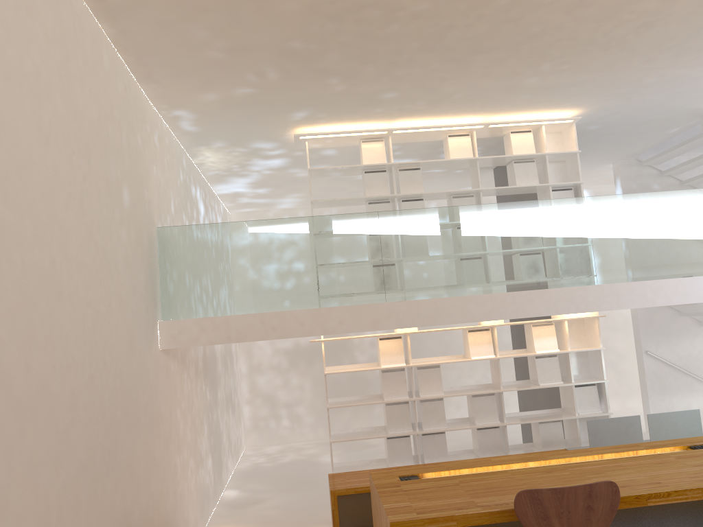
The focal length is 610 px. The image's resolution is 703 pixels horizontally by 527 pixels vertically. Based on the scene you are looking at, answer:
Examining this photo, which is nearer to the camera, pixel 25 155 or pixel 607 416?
pixel 25 155

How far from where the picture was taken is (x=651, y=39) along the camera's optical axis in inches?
189

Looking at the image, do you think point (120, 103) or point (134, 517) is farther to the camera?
point (120, 103)

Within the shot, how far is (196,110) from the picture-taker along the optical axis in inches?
213

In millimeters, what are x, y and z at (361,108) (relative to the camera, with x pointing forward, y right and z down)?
(5712, 93, -1453)

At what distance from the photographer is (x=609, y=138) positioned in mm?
7528

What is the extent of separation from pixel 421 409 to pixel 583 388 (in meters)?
1.71

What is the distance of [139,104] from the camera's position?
15.6 feet

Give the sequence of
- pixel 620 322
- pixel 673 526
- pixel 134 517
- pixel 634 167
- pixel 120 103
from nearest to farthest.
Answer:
pixel 673 526, pixel 134 517, pixel 120 103, pixel 634 167, pixel 620 322

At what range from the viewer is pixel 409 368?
6196mm

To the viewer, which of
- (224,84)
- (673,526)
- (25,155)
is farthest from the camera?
(224,84)

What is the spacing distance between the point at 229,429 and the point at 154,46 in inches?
219

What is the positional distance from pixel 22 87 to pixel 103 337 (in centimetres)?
144

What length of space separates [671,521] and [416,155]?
530 centimetres

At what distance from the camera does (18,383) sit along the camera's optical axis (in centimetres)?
244

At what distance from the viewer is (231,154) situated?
6824 mm

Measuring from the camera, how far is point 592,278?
518 cm

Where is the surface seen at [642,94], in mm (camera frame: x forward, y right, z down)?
(5981, 2863, -1662)

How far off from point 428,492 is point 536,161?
4912 mm

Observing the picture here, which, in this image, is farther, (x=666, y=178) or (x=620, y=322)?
(x=620, y=322)

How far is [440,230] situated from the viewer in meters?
5.13

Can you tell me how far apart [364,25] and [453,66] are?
1034 millimetres

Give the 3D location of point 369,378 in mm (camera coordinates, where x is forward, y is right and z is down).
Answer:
(10160, 292, 1919)
